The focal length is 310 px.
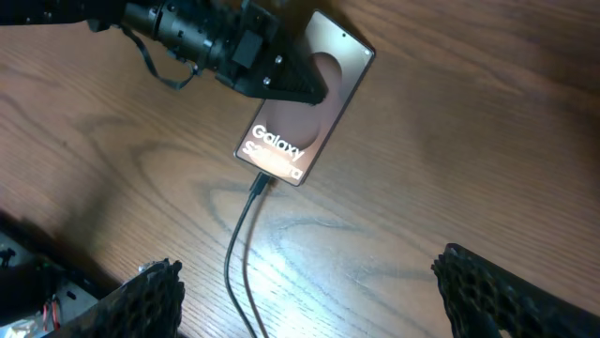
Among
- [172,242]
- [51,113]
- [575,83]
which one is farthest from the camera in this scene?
[51,113]

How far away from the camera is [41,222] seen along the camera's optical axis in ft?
1.366

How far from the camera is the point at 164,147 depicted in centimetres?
37.6

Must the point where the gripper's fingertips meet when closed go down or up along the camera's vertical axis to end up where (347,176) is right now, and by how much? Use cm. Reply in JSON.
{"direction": "up", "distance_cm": 2.5}

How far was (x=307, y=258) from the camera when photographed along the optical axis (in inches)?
12.65

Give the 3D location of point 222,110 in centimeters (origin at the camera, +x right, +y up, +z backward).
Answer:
(-8.8, 6.8, -35.9)

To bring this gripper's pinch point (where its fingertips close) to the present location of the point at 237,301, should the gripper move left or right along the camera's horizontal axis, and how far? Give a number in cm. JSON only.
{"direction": "left", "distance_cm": 6.6}

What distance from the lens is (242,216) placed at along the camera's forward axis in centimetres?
34.2

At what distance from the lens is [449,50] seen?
0.988 ft

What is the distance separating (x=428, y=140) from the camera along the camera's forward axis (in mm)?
299

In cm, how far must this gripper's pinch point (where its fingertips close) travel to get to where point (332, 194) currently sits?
22.8

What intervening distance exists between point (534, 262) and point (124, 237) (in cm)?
44.4

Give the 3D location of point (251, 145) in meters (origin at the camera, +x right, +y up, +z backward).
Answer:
(-0.048, 0.023, -0.320)

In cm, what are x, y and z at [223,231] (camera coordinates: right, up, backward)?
(-8.4, -7.3, -34.8)

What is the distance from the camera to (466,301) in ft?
0.224

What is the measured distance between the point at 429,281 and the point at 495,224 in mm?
243

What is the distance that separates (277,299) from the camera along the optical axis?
32.7 cm

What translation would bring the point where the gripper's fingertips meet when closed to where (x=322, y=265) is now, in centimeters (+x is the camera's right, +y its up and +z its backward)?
(2.7, -6.7, -22.2)

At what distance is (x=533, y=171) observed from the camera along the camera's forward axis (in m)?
0.274

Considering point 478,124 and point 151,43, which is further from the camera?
point 151,43

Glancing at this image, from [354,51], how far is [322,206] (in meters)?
0.164

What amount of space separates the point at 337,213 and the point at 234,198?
0.387 feet

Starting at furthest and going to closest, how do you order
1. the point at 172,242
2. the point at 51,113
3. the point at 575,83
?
the point at 51,113, the point at 172,242, the point at 575,83

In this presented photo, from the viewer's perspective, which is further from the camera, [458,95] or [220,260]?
[220,260]

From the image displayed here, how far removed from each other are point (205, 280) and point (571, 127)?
39.6cm

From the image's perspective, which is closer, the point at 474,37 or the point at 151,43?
the point at 474,37
